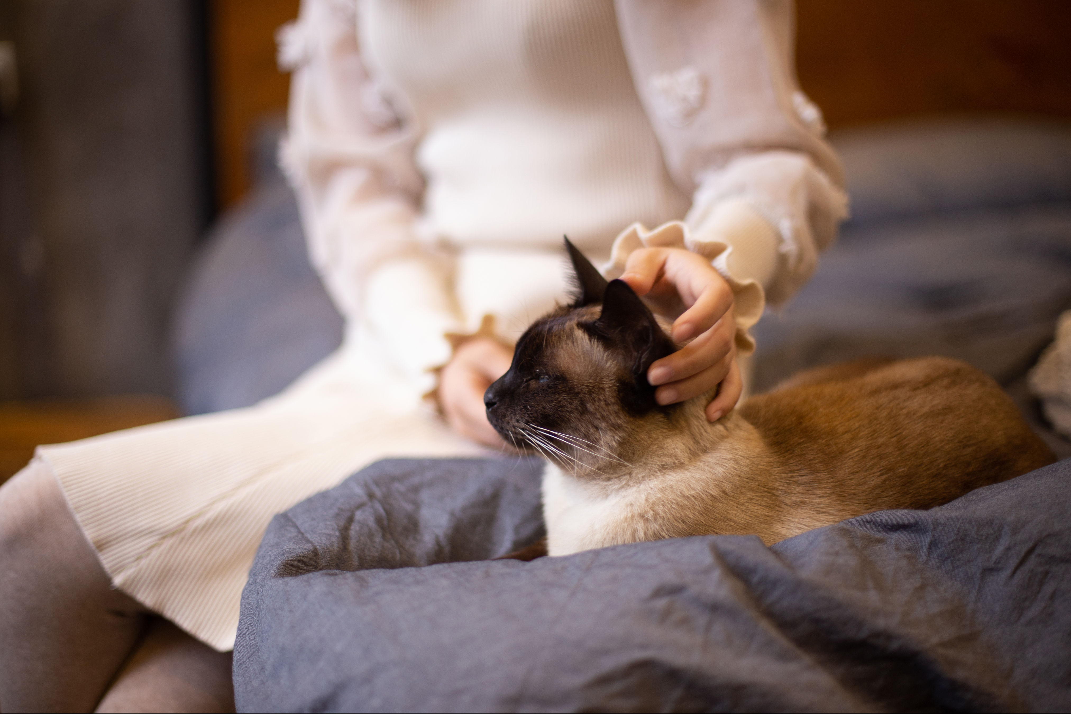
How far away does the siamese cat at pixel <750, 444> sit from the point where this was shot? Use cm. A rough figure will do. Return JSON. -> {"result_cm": 51}
